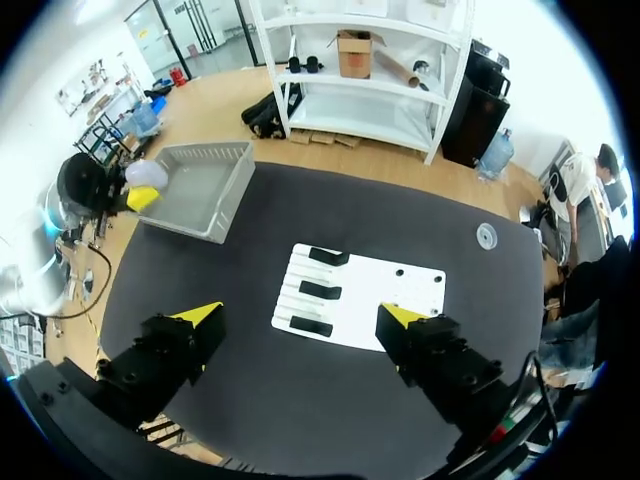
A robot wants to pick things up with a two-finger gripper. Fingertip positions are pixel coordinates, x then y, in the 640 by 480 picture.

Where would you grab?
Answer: [[326, 270], [332, 248]]

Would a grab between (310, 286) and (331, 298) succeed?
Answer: No

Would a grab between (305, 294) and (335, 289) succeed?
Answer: No

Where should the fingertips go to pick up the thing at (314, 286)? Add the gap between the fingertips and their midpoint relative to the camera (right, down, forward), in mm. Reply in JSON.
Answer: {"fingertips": [[317, 304], [323, 280]], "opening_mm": 42, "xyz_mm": [22, 99, 345]}

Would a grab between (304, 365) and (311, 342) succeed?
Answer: No

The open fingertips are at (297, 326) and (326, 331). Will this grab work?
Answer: No

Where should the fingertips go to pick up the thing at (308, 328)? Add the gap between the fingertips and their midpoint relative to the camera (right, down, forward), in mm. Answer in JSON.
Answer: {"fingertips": [[309, 338], [315, 314]], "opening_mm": 43, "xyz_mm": [8, 153, 326]}

